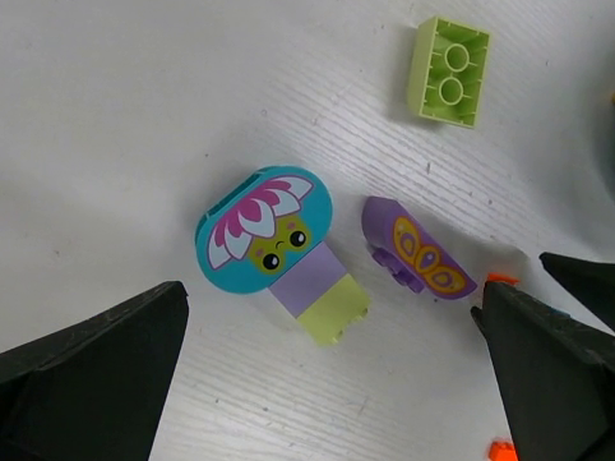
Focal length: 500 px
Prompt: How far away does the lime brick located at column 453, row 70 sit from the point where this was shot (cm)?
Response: It's roughly 23.7 cm from the lens.

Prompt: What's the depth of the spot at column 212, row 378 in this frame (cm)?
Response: It's roughly 24.8 cm from the lens.

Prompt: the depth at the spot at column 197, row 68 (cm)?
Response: The camera is 22.9 cm from the spot at column 197, row 68.

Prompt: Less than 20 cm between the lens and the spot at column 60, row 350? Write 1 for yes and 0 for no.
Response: 1

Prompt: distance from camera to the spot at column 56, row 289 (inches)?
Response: Its depth is about 8.9 in.

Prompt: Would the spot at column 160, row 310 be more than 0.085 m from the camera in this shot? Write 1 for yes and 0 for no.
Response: 1

